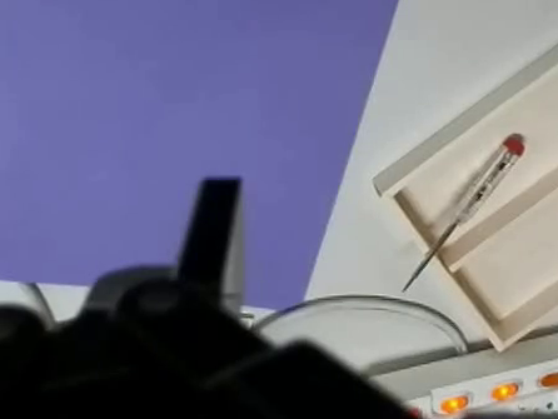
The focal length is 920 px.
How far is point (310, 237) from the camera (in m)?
0.685
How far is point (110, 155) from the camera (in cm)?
62.8
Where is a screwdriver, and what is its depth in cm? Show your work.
Pixel: (509, 151)
Edge pixels: (402, 289), (521, 136)
Span in the image = √((521 − 402)² + (289 − 136)²) = 194 px
Physical span ≈ 15.0 cm
Depth = focal length × physical span / span in the image = 920 × 15.0 / 194 = 71.1 cm
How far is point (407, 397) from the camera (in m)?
0.732
